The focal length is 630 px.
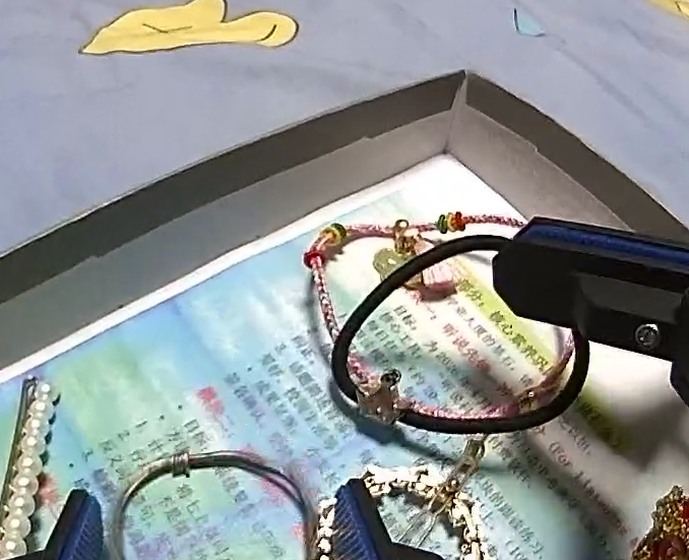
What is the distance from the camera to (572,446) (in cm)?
15.4

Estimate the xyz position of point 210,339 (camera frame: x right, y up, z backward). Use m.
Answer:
(-0.035, -0.016, -0.160)

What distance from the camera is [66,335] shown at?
152 millimetres

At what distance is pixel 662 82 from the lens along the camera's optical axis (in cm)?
32.0

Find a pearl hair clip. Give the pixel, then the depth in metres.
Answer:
(30, 471), 0.126 metres

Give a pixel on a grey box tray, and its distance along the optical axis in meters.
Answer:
[60, 273], 0.143 meters

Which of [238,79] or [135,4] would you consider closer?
[238,79]

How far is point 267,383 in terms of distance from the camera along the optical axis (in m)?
0.154

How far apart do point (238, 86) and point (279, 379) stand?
0.138 meters

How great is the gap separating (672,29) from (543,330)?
358 millimetres

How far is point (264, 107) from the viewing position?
0.234 meters

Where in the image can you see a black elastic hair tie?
[425, 349]

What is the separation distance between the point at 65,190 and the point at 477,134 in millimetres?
140

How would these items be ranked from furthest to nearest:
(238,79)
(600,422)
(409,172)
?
(238,79) > (409,172) > (600,422)

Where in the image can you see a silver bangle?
(211, 557)

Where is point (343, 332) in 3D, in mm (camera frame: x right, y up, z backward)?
(0, -13, -156)

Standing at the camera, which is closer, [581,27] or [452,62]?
[452,62]

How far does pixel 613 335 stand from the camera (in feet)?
0.370

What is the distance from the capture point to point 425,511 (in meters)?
0.138

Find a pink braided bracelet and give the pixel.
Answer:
(349, 313)

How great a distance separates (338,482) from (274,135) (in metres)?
0.092

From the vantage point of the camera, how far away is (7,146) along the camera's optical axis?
0.206 meters
